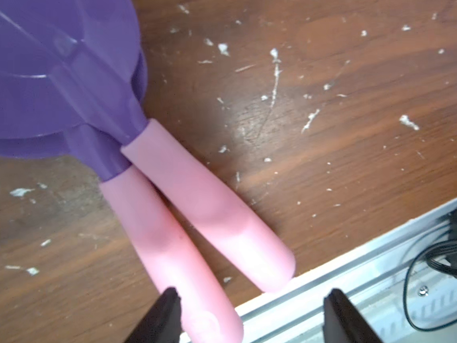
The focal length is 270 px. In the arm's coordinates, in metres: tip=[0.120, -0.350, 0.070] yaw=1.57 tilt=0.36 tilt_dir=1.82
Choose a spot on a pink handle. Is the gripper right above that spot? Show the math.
Pink handle: at (165, 246)
Going straight down, the gripper lands at: (228, 231)
Error right in the image ≈ -0.027 m
Error up in the image ≈ -0.003 m
Image right, in the arm's axes = (cos(yaw), sin(yaw)) = (cos(1.57), sin(1.57)) = (0.001, 1.000)
Image up, in the arm's axes = (-sin(yaw), cos(yaw)) = (-1.000, 0.001)
Move = error right × image right + error up × image up = -0.027 × (0.001, 1.000) + (-0.003) × (-1.000, 0.001) = (0.003, -0.027) m
Target = tip + move = (0.120, -0.350) + (0.003, -0.027) = (0.123, -0.377) m
Length of the move = √(0.003² + (-0.027)²) = 0.027 m
Lined up (within 0.02 m)? 0.027 ≥ 0.02, so no
